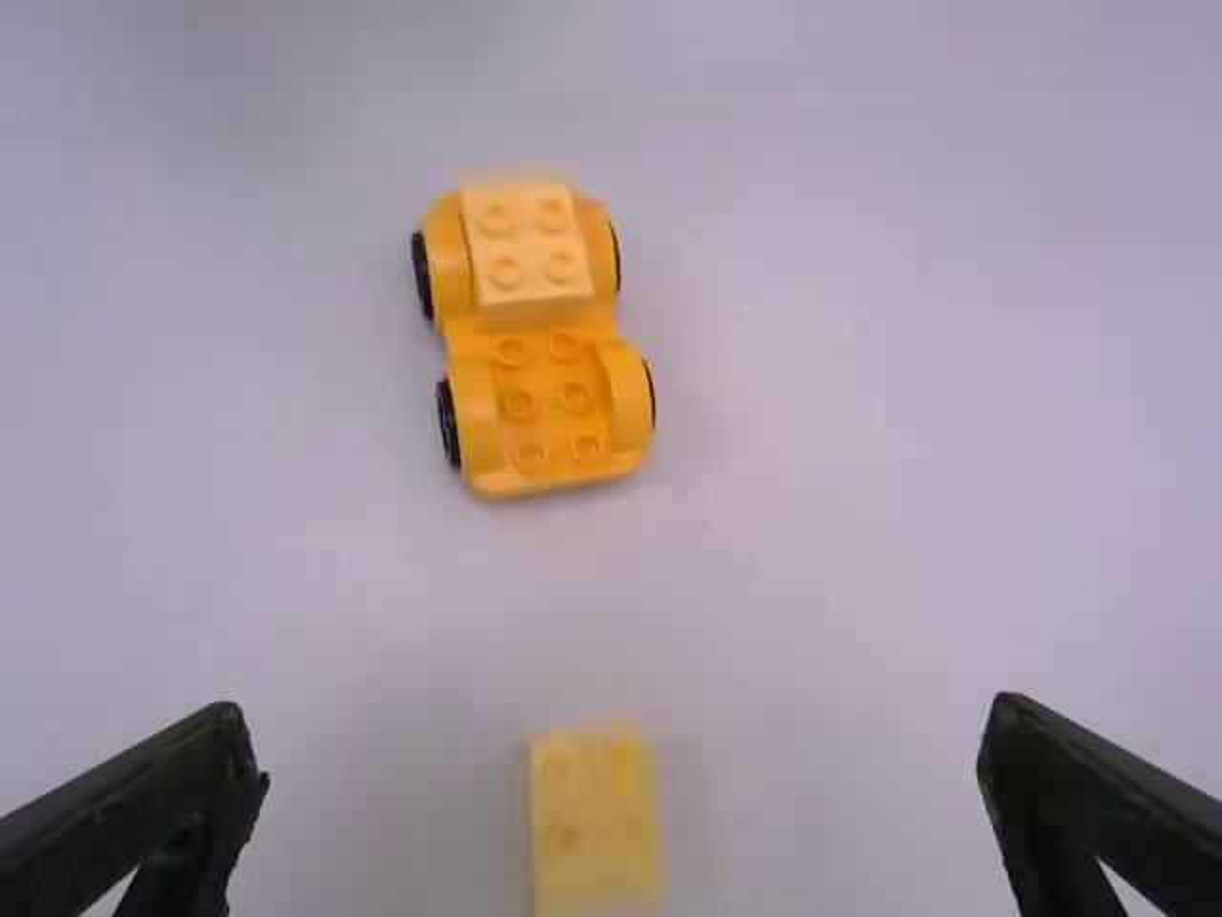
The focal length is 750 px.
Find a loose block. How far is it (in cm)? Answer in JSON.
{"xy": [594, 824], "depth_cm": 18.9}
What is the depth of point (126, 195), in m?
0.230
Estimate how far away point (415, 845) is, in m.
0.198
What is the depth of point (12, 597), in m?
0.196
